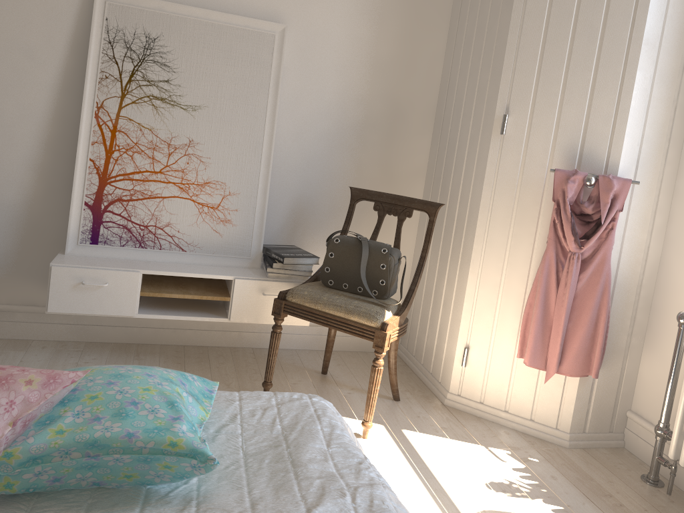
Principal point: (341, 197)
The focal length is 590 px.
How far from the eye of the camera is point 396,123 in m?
3.05

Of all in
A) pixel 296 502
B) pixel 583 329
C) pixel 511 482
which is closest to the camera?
pixel 296 502

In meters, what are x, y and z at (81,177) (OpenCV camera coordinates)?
(-1.14, -0.09, 2.57)

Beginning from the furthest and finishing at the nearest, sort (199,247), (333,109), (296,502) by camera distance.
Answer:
(333,109)
(199,247)
(296,502)

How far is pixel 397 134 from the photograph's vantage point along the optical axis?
3.06 meters

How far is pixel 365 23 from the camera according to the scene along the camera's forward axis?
9.65ft

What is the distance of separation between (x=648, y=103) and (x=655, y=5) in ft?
1.21

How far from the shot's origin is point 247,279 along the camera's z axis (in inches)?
103

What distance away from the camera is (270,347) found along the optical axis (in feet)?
8.00

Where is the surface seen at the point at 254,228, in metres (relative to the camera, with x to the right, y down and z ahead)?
(-0.41, 0.15, 2.79)

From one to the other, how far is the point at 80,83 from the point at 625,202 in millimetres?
2365

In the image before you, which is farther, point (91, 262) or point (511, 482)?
point (91, 262)

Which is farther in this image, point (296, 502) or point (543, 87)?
point (543, 87)

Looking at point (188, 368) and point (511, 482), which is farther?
point (188, 368)

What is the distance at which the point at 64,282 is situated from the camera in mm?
2402

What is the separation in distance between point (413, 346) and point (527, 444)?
81 centimetres

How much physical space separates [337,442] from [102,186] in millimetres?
1855

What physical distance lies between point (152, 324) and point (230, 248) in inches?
21.5

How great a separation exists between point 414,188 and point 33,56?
1902mm

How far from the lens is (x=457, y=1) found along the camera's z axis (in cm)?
300

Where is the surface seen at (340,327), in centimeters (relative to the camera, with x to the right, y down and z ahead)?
(-1, 51, 230)

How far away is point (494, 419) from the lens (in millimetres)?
2528

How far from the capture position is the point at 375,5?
2.94 meters
